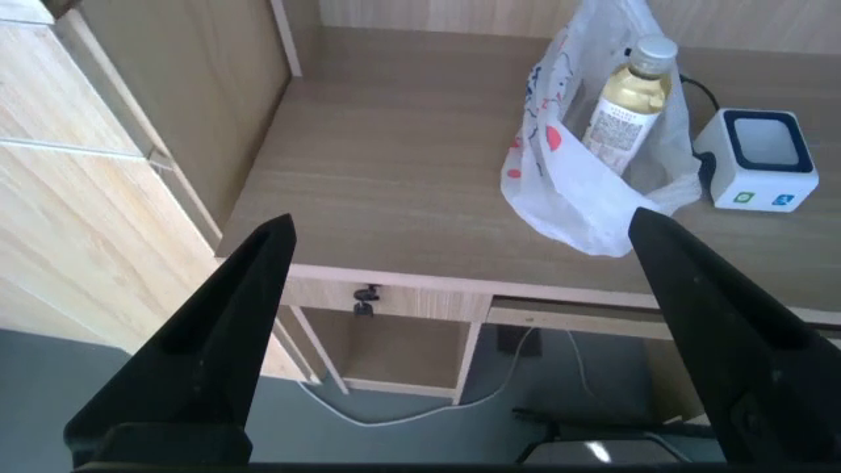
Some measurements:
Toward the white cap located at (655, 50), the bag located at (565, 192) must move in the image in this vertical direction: up.
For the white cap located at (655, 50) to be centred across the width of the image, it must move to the left.
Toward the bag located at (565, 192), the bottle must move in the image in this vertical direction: down.
